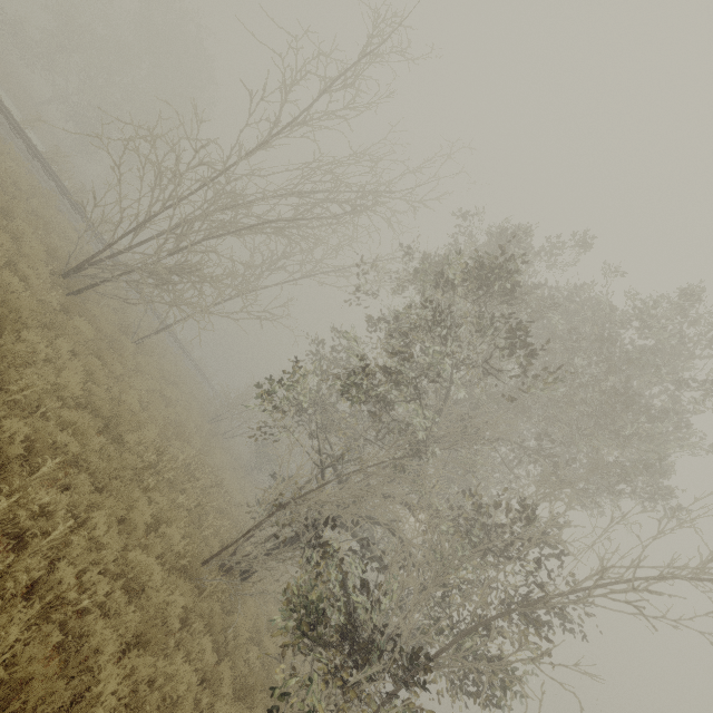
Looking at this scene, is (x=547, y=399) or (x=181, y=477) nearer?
(x=181, y=477)

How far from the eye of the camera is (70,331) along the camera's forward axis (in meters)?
9.28

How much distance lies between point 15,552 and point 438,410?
9478mm

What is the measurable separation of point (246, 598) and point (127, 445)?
6.25 meters

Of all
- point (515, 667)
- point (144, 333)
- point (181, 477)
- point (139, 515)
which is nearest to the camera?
point (139, 515)

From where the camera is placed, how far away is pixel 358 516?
11000mm

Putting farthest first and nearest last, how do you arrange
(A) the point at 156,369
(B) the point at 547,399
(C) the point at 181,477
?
(A) the point at 156,369, (B) the point at 547,399, (C) the point at 181,477

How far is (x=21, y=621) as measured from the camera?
3648mm

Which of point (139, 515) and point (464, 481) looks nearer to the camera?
point (139, 515)

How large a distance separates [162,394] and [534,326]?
16.7m

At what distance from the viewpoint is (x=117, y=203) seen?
39.9ft

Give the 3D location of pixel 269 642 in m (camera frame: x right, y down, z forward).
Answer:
(-2.36, 7.72, 9.63)

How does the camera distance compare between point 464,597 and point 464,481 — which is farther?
point 464,481

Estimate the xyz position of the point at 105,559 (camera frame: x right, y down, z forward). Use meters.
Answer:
(-3.91, 3.17, 5.55)

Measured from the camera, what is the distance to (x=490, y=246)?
12.9 m

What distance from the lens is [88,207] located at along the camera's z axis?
33219 millimetres

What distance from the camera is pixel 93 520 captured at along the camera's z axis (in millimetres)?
5430

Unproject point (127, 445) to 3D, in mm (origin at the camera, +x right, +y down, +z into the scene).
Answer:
(-5579, 2158, 8688)

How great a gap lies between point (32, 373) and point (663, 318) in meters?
16.2

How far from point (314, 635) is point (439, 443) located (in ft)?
19.1
